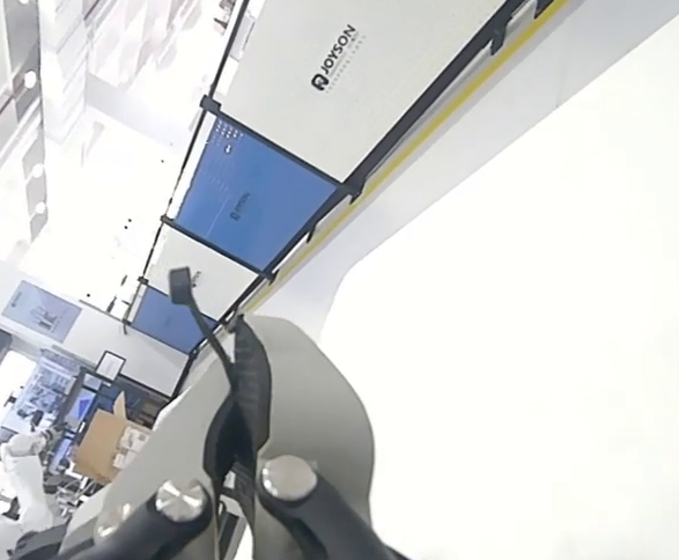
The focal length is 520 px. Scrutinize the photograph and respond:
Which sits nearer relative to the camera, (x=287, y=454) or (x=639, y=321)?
(x=287, y=454)

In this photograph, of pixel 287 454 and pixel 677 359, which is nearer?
pixel 287 454

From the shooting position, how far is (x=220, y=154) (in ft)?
10.30

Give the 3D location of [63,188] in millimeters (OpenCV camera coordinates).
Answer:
(-2886, -927, 5163)

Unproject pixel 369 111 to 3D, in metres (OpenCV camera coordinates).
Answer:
(0.118, -0.808, 2.747)

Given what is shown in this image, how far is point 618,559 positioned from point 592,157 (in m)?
0.28

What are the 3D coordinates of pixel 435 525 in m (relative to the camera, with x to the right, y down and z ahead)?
(0.062, 0.164, 0.331)

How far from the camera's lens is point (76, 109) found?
515.4 centimetres

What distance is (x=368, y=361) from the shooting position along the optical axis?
1.801ft

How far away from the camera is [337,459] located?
98 mm

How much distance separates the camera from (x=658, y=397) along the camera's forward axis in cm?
25.9

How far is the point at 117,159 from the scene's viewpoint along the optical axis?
17.477ft

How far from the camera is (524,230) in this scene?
0.43m

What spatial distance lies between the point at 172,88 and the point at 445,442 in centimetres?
587.0

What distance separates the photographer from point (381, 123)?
2781 mm

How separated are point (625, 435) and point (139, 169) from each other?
18.816 feet

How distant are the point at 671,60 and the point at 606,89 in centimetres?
5.2

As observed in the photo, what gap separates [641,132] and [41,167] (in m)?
5.84

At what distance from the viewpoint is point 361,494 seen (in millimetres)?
96

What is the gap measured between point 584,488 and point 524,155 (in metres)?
0.32
